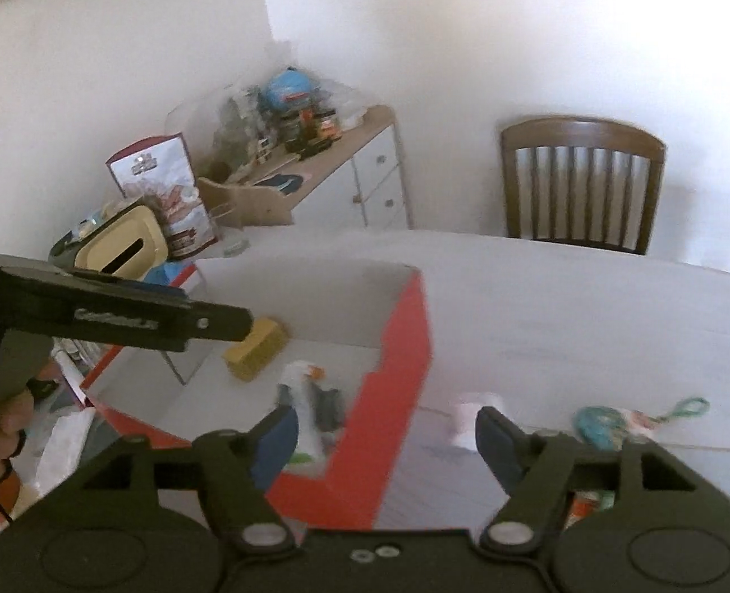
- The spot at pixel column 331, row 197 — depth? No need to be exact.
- 880 mm
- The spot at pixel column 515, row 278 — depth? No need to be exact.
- 492 mm
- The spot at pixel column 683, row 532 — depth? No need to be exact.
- 43 mm
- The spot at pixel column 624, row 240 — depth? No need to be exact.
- 1003 mm
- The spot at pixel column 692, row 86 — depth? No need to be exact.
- 732 mm
